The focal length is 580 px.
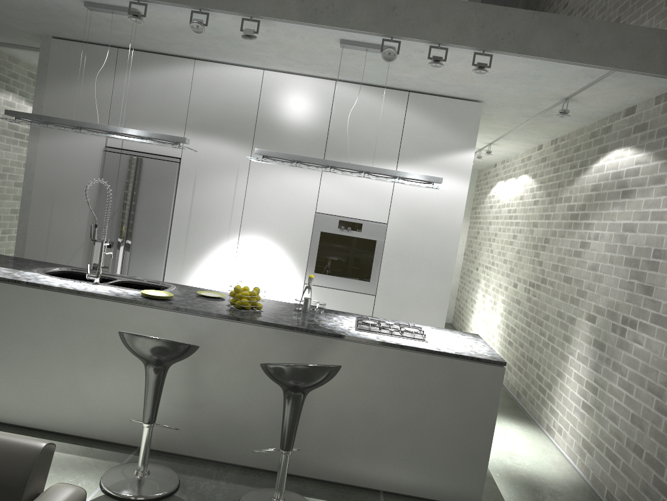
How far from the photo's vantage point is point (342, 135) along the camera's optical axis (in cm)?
551

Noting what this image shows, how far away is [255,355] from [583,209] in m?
3.51

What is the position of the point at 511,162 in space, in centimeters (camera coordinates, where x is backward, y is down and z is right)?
(-856, -130, 264)

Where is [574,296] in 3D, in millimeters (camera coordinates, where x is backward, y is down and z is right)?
(-5327, 424, 2226)

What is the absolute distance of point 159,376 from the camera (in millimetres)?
3288

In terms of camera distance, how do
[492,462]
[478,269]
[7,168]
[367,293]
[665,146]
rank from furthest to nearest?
1. [478,269]
2. [7,168]
3. [367,293]
4. [492,462]
5. [665,146]

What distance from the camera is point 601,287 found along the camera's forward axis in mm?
4790

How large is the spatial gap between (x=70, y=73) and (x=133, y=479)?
406 centimetres

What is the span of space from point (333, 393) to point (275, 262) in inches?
83.9

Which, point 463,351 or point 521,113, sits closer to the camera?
point 463,351

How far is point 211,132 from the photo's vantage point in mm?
5570

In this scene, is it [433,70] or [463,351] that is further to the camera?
[433,70]

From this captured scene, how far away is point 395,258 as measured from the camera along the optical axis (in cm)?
555

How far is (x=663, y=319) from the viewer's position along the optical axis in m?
3.78

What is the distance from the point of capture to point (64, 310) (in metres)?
3.78

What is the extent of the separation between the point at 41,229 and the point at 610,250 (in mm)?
5250

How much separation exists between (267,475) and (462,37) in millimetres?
3194

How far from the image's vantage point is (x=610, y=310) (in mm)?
4555

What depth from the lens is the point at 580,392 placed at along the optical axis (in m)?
4.86

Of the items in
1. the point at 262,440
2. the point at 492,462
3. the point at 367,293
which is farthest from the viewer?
the point at 367,293

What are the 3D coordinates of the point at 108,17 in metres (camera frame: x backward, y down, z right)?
(-4.64, -1.87, -1.81)

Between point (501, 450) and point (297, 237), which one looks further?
point (297, 237)

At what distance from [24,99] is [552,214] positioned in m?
5.91
